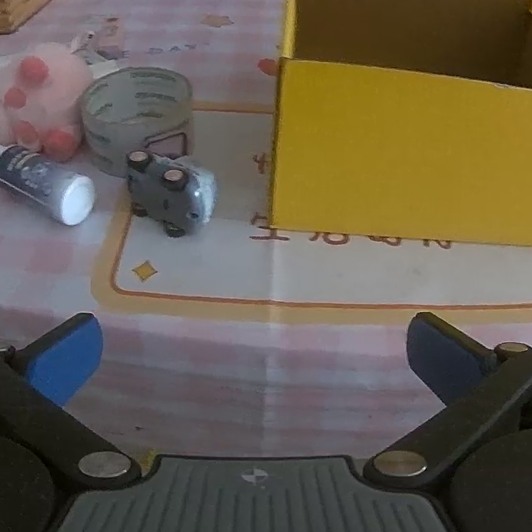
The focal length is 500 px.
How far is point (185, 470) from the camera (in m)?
0.055
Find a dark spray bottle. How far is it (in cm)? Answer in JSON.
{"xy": [36, 178], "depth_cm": 29.7}
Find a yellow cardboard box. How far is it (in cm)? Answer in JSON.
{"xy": [444, 155], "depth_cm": 26.3}
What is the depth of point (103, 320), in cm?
26.0
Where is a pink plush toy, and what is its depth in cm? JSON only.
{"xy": [29, 97], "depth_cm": 32.8}
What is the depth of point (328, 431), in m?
0.284
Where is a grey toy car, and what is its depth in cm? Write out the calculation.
Pixel: (171, 192)
Edges: (162, 227), (175, 158)
Apparent span = √((175 - 162)² + (227 - 158)²) = 70 px
Actual span ≈ 4.4 cm
Depth = focal length × actual span / apparent span = 500 × 4.4 / 70 = 31.4 cm
